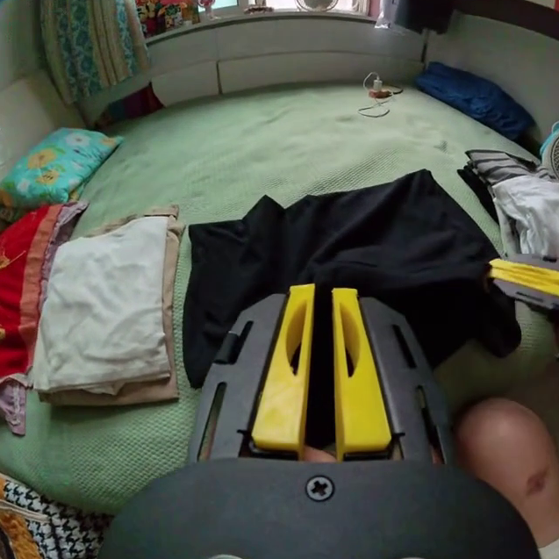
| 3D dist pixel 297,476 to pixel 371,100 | 1418 millimeters. |
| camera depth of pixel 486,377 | 258 millimeters. |
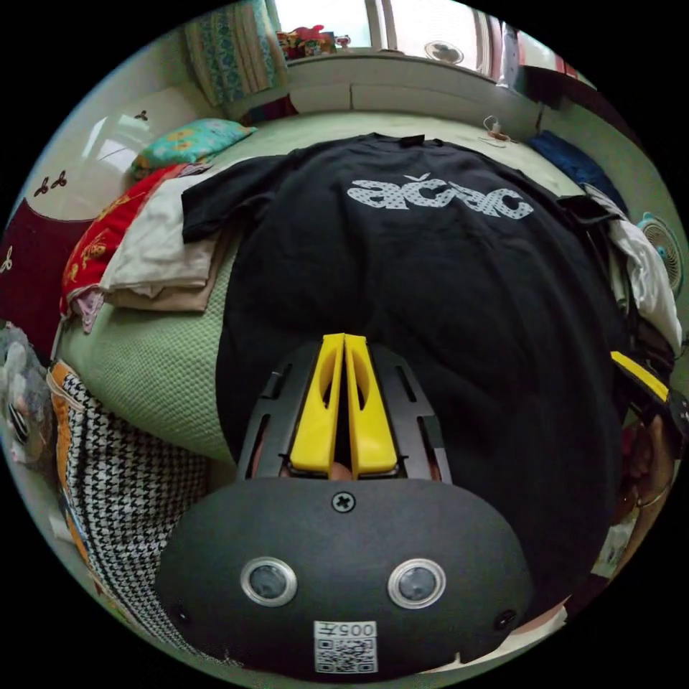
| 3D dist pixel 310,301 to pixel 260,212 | 169 millimeters. |
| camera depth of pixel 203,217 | 195 millimeters. |
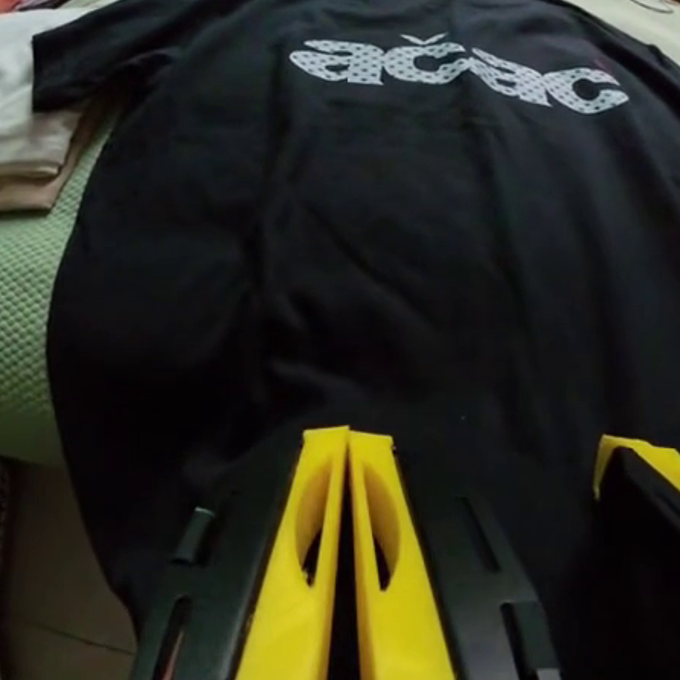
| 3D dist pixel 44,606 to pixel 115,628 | 161 millimeters. |
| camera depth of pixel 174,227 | 283 millimeters. |
